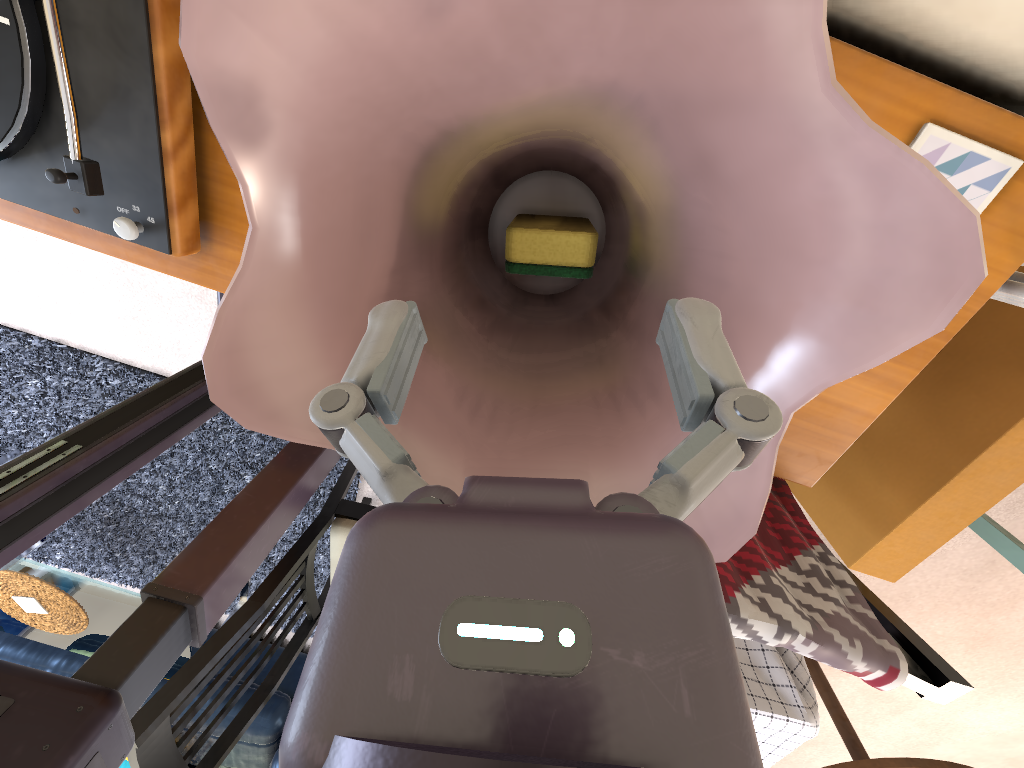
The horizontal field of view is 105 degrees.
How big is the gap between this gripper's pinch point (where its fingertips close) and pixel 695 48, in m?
0.100

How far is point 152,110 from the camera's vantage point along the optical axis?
0.364 meters

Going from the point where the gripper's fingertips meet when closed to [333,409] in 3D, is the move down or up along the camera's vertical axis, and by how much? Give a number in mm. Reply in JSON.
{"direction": "down", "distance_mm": 25}

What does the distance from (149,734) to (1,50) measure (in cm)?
101.5

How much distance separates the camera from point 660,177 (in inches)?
7.68

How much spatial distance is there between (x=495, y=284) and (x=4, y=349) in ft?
7.383

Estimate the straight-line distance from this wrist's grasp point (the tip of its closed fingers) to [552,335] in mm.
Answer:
213

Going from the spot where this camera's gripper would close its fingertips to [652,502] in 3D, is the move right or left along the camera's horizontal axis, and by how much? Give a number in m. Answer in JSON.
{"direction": "right", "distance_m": 0.019}

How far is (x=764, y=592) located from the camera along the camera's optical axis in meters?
0.406

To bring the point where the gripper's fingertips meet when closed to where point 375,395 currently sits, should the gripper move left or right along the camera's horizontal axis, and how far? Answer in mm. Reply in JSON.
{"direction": "left", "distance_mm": 41}

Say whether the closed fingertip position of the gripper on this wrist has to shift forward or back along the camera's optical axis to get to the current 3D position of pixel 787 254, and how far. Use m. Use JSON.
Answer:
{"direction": "forward", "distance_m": 0.034}

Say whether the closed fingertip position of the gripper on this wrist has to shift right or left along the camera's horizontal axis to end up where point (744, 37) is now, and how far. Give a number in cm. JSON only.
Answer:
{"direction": "right", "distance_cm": 6.0}

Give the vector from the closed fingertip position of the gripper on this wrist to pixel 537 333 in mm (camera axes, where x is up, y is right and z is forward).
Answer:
(23, 14, 217)

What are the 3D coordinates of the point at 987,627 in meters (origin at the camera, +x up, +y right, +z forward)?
(-1.077, 2.103, 1.758)

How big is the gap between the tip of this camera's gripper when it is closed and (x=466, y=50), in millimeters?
100

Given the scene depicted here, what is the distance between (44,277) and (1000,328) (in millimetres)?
2551

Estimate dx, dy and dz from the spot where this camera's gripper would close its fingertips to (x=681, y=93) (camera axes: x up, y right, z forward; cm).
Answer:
(8.4, 5.3, 2.3)

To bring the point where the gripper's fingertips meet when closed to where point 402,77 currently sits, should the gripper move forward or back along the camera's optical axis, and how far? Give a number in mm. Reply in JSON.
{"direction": "forward", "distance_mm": 22}

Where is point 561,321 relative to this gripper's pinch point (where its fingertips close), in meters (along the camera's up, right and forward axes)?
(0.036, 0.036, 0.235)

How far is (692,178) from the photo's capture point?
17.0cm
